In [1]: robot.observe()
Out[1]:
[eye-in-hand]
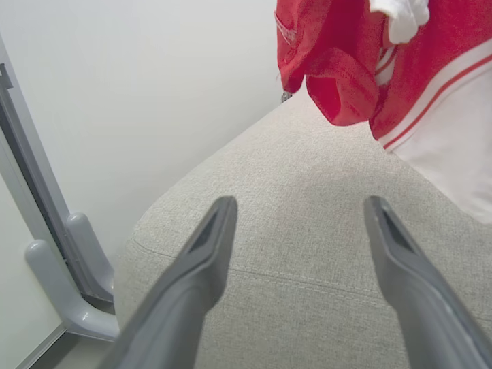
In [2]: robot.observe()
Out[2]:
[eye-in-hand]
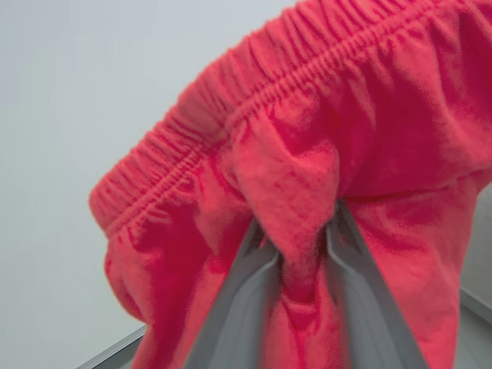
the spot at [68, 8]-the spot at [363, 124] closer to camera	The spot at [363, 124].
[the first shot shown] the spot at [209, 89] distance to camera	999mm.
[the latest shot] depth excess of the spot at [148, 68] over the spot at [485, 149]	413mm.
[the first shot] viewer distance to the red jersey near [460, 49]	202mm.
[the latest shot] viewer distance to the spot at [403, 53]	71mm.
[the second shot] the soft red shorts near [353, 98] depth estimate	78mm.
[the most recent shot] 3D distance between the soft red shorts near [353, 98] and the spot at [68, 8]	457mm.
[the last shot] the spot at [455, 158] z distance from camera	78mm.
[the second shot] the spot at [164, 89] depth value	512mm.
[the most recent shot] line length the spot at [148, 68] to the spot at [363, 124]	465mm.
